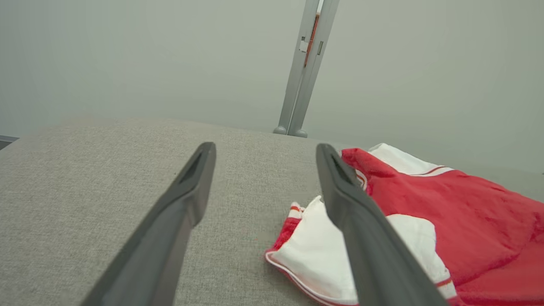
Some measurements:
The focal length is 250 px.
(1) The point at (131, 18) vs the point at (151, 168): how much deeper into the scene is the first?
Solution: Roughly 284 millimeters.
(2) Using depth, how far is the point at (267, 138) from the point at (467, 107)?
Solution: Roughly 694 millimeters.
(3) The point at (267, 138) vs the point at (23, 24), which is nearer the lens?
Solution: The point at (267, 138).
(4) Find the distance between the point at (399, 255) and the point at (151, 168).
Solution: Roughly 292 millimeters.
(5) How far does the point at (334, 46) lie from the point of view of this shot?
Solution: Roughly 651 millimeters.
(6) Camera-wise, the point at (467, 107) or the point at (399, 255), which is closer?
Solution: The point at (399, 255).
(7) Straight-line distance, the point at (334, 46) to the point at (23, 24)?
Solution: Roughly 809 millimeters.
